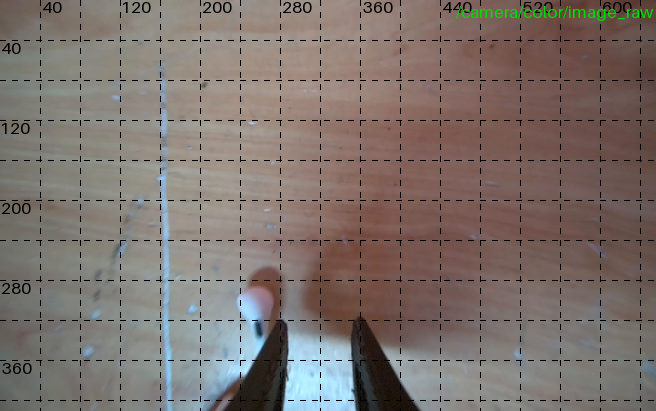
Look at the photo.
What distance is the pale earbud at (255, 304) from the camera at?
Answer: 0.11 m.
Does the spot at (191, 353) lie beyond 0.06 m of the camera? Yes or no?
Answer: Yes.
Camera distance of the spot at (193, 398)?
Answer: It's 0.12 m away.
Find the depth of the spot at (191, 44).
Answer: I'd estimate 0.12 m.
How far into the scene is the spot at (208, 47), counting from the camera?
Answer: The spot at (208, 47) sits about 0.11 m away.
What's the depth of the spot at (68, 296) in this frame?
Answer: Roughly 0.12 m from the viewpoint.
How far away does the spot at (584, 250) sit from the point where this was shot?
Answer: Estimated at 0.10 m.
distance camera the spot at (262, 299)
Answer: It's about 0.11 m away.
